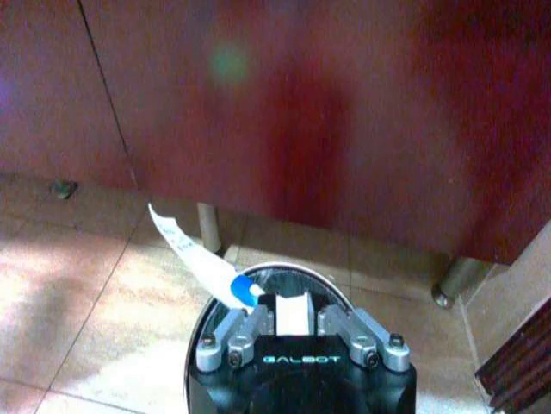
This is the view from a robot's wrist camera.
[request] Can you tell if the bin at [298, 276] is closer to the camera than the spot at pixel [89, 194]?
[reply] Yep.
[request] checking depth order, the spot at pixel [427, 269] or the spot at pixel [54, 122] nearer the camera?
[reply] The spot at pixel [54, 122].
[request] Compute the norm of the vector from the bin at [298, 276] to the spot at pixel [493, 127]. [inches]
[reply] 13.0 inches.
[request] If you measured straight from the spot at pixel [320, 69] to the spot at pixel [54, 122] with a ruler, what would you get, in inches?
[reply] 19.6 inches.
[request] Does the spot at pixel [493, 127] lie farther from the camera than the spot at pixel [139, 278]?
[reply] Nope.
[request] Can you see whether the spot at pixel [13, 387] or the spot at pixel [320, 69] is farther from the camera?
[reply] The spot at pixel [13, 387].
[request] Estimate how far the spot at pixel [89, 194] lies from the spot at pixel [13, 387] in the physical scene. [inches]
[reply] 16.5 inches.
